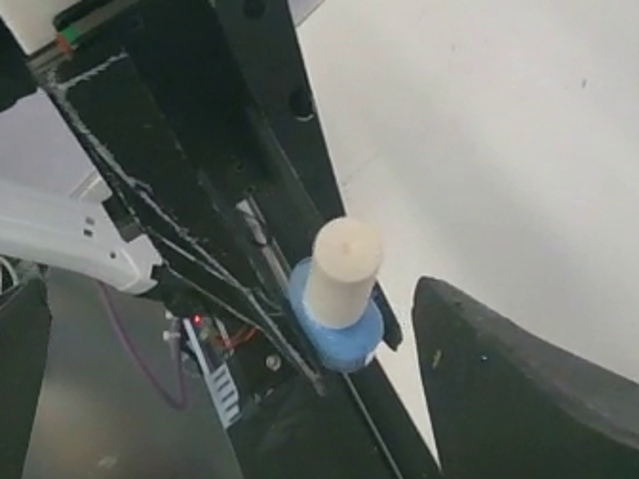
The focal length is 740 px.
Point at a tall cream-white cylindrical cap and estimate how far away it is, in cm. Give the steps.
Position in the image: (347, 253)
Opposite edges: (312, 263), (373, 283)
Size in pixels = √((373 - 312)² + (283 - 263)²) = 64 px
True size ≈ 1.5 cm
Depth = focal length × true size / size in pixels = 740 × 1.5 / 64 = 17.3 cm
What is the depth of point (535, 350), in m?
0.103
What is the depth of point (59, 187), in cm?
98.6
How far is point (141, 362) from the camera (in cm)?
79.7
